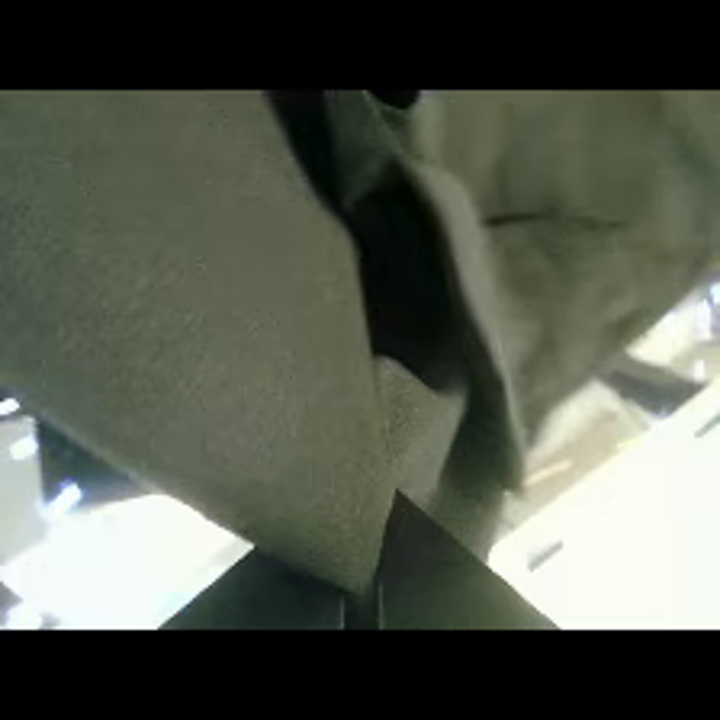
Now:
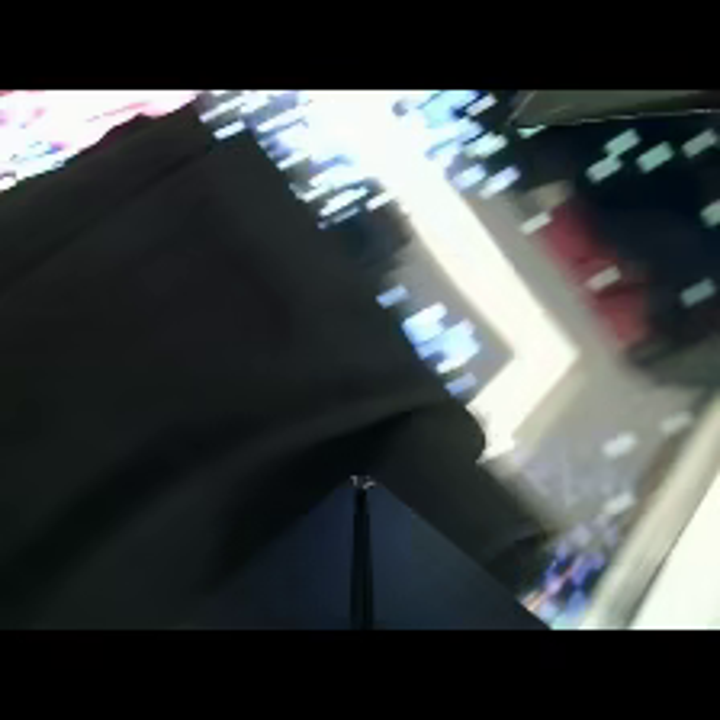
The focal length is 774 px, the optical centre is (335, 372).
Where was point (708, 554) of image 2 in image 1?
out of view
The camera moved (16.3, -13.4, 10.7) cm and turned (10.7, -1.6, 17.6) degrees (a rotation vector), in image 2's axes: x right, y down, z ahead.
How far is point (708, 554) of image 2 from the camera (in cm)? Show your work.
In image 1: out of view, so can't triangulate
Estimated depth ~ 43.6 cm
